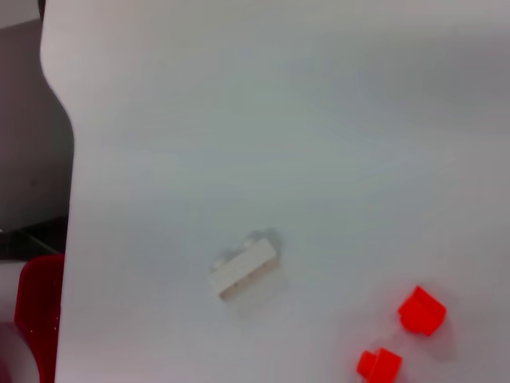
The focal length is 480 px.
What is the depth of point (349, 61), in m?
0.26
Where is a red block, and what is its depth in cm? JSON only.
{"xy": [422, 313], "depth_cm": 20.1}
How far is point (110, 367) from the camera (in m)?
0.21
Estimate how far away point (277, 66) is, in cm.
26.2
